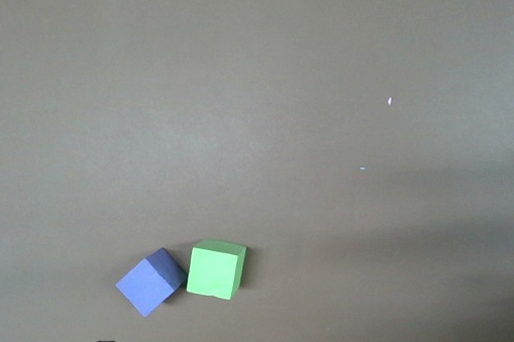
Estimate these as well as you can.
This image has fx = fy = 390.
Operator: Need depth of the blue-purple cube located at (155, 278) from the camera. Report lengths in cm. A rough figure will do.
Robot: 52cm
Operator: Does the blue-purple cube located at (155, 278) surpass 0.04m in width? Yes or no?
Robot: yes
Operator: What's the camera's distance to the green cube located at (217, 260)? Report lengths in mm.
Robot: 499mm
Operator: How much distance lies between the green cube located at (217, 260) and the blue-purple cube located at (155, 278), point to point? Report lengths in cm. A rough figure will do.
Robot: 9cm
